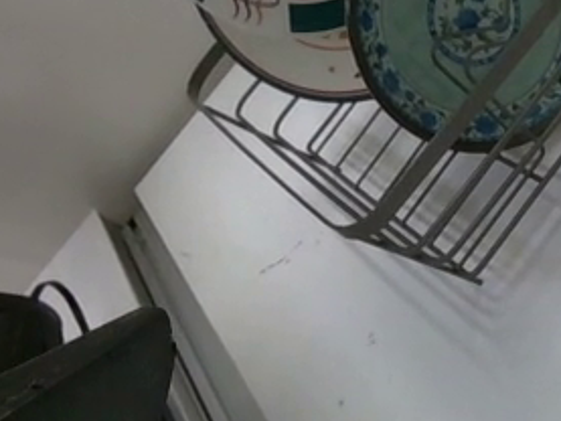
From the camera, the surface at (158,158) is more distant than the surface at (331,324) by 12.9 inches.
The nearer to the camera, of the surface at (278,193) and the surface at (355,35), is the surface at (355,35).
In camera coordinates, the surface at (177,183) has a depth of 29.2 inches.
